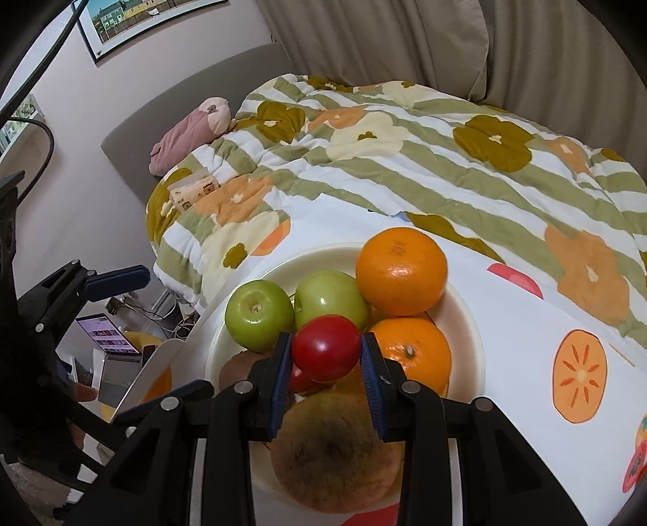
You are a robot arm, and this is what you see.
3D distance between the spot at pixel (309, 333) and the spot at pixel (446, 417) ... 66 mm
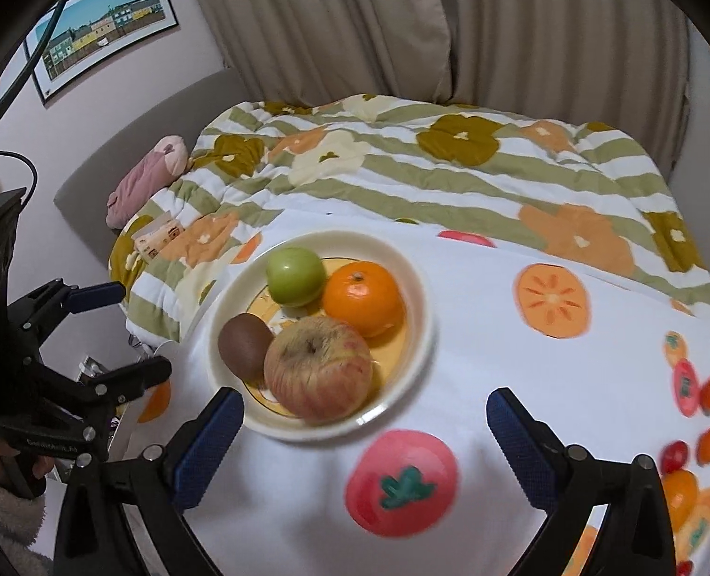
3D distance between the spot at pixel (547, 285) and the spot at pixel (537, 284) ... 11 mm
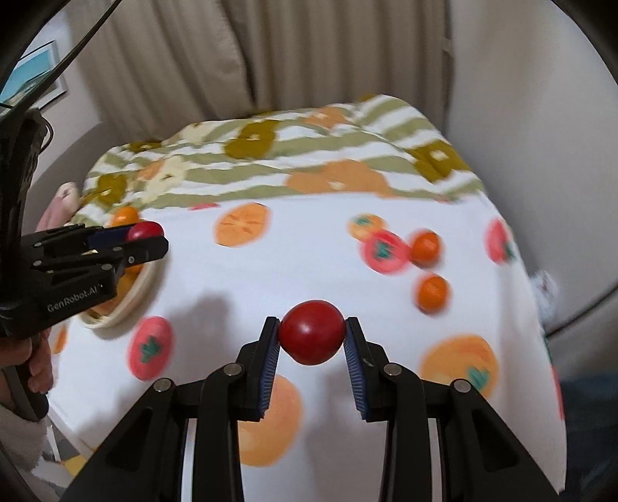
3D distance between the spot at pixel (437, 122) and the spot at pixel (255, 358) ... 1423 mm
